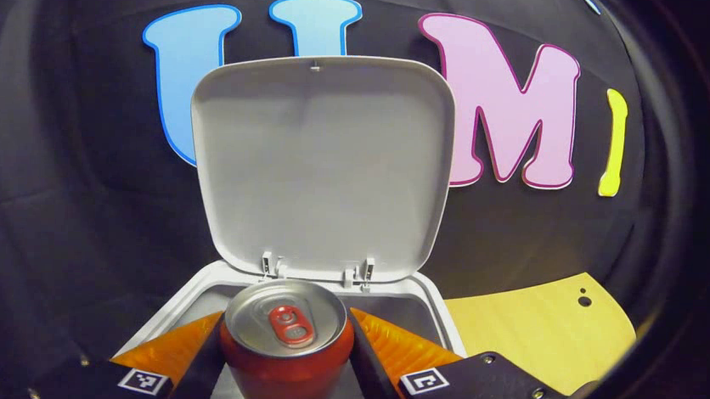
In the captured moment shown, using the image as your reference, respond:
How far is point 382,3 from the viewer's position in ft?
1.00

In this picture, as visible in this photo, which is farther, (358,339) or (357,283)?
(357,283)

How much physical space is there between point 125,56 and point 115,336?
0.78m

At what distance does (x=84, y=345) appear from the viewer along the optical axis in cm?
33.6

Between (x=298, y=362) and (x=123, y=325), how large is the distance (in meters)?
0.74

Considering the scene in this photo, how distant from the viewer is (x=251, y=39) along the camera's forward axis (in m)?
0.30

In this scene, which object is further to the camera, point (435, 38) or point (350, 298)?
point (435, 38)

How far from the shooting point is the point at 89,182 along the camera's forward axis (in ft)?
1.14

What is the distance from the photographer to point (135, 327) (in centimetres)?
46.0

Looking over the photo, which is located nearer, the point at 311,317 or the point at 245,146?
the point at 311,317

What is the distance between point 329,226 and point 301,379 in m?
0.14

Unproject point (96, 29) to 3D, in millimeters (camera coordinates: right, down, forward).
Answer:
(-444, -372, 225)

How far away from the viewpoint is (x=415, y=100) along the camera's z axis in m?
0.18

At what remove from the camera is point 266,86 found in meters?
0.17

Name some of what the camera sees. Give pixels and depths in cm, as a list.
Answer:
- pop can [285,375]: 8.5 cm
- garbage bin [442,316]: 18.4 cm

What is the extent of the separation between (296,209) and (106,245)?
0.55 meters

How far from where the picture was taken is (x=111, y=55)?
0.852 ft

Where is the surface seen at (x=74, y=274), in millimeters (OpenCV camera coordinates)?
(-631, 219, 353)
